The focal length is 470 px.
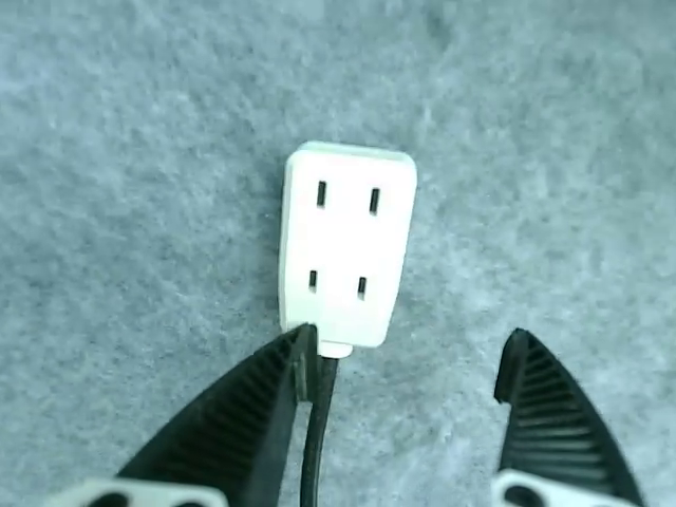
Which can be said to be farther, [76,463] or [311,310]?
[76,463]

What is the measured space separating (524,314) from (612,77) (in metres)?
0.067

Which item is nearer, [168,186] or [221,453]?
[221,453]

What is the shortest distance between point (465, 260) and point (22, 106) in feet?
0.391

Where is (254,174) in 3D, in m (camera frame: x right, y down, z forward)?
(-0.025, -0.020, 0.123)

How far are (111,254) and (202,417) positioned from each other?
0.062 metres

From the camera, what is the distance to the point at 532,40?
0.380 ft

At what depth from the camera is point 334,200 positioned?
0.359ft

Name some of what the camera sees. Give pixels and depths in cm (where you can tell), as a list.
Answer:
- cord [314, 433]
- white outlet socket [345, 245]: 11.3 cm

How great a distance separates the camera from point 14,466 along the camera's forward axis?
0.496ft

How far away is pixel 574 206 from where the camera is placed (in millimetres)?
130

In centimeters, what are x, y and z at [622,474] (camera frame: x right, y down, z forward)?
(4.4, 3.6, 7.7)

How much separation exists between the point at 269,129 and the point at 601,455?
98mm

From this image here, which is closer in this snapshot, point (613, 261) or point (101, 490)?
point (101, 490)

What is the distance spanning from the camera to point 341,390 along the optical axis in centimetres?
14.6

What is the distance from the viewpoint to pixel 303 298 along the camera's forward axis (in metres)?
0.120

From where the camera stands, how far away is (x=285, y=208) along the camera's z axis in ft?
0.371

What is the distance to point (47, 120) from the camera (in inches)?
4.59
